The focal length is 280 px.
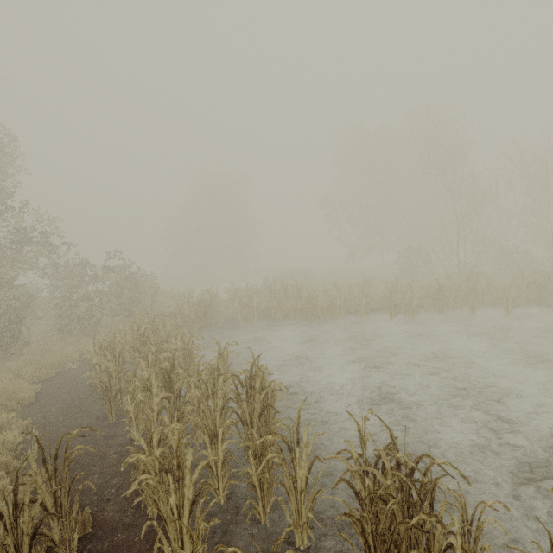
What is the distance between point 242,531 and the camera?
3883 mm

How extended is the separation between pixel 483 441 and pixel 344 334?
699cm

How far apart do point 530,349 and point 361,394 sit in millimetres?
6325

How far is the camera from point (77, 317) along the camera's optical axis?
591 inches

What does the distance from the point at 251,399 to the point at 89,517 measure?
110 inches

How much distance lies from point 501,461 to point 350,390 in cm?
333

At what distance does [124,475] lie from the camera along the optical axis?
5.11 metres

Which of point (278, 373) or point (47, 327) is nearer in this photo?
point (278, 373)

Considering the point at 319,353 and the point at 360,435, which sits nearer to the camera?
the point at 360,435

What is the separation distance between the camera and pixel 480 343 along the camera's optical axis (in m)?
9.84

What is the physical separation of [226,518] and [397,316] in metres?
12.2

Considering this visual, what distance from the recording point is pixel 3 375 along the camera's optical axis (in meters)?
9.89

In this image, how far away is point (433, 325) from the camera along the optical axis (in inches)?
482

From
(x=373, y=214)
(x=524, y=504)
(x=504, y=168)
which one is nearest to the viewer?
(x=524, y=504)

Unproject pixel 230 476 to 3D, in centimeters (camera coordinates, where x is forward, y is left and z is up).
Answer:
(489, 82, -354)

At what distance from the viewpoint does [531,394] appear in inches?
259

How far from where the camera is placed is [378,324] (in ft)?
43.0

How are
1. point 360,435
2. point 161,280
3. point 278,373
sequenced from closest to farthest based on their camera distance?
1. point 360,435
2. point 278,373
3. point 161,280

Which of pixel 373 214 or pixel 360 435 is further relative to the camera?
pixel 373 214

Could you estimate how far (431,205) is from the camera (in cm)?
3134

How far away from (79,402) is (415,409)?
30.2ft
